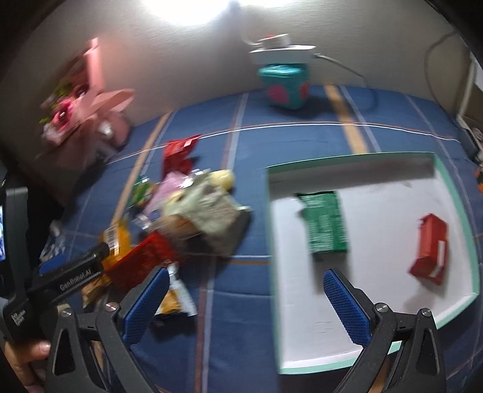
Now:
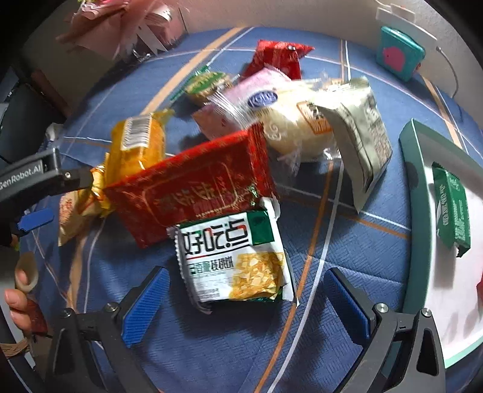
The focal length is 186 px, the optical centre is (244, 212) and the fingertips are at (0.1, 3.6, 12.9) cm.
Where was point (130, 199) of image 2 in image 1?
[118, 275]
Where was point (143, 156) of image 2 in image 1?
[118, 252]
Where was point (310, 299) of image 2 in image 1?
[209, 312]
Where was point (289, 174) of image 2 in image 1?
[183, 247]
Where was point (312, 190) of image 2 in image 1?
[201, 250]
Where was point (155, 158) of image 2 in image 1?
[125, 250]
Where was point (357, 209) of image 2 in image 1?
[227, 255]
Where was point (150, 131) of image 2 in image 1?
[118, 237]
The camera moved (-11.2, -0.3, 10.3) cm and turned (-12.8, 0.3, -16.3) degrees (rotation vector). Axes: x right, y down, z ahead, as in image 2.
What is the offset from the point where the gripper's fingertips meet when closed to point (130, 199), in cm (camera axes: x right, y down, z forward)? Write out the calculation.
In image 1: (118, 275)
Lens distortion: too large to triangulate
Depth by eye ≈ 11.1 cm
Right of the camera ≈ -7.9 cm
Down from the camera ≈ -0.9 cm
Offset = (right, down, depth) - fingertips = (-7.9, -0.9, 11.1) - (0.1, 3.6, 12.9) = (-8.0, -4.5, -1.8) cm
Between the fingers? no
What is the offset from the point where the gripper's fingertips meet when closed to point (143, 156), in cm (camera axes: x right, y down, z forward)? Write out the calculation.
In image 1: (118, 252)
Lens distortion: too large to triangulate
Depth by eye ≈ 12.1 cm
Right of the camera ≈ -7.6 cm
Down from the camera ≈ -4.2 cm
Offset = (right, down, depth) - fingertips = (-7.6, -4.2, 12.1) - (0.1, 3.6, 12.9) = (-7.7, -7.8, -0.8) cm
Between the fingers? no
